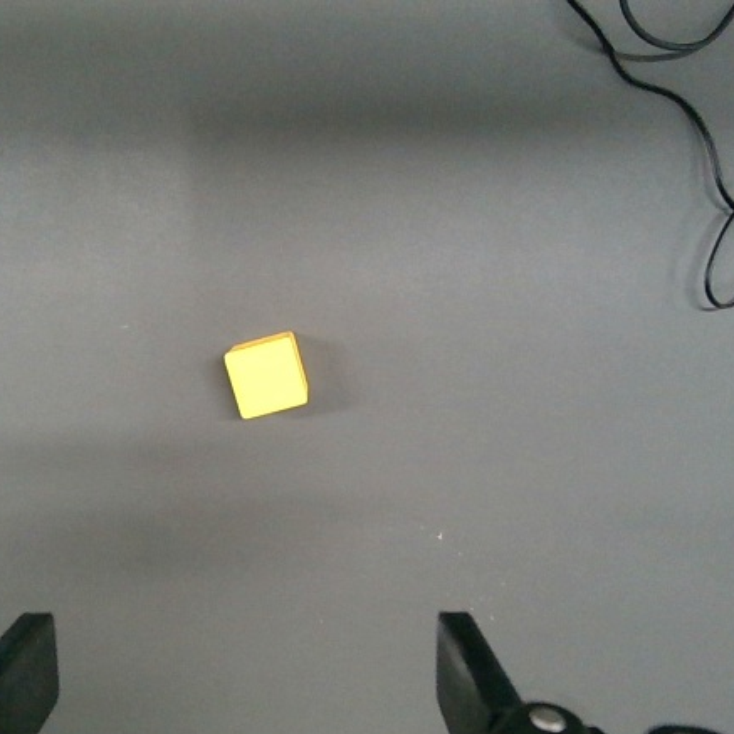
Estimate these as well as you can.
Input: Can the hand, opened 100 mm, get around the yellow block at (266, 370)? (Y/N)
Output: Y
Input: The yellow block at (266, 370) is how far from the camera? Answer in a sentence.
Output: Measured from the camera, the yellow block at (266, 370) is 18.6 in away.
